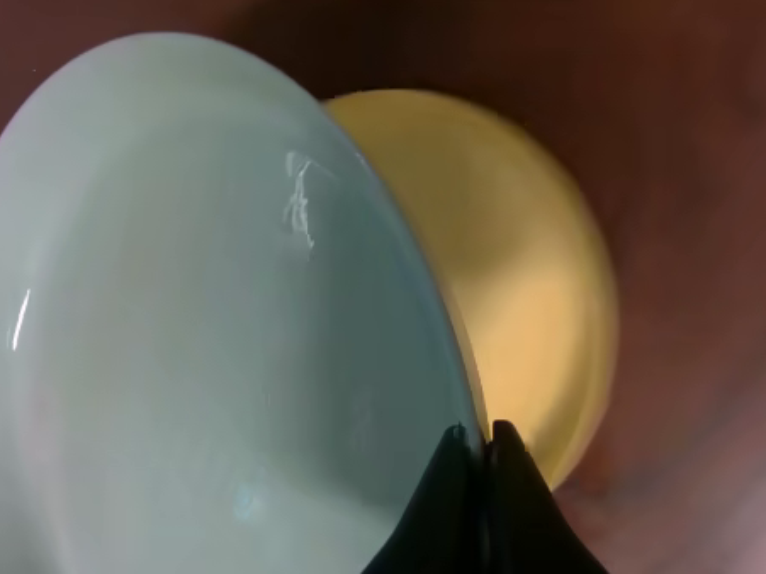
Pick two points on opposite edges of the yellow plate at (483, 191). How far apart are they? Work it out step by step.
True size ≈ 14.7 cm
Edge pixels: (422, 92), (595, 424)
Size in pixels = √((595 - 422)² + (424 - 92)²) = 374 px
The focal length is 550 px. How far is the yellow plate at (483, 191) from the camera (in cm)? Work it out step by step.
Depth = focal length × true size / size in pixels = 550 × 14.7 / 374 = 21.6 cm
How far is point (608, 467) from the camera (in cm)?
20.6
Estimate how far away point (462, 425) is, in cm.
8.8
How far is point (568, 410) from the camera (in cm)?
20.7
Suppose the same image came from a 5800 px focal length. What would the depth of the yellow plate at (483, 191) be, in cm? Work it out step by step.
Depth = focal length × true size / size in pixels = 5800 × 14.7 / 374 = 228.0 cm
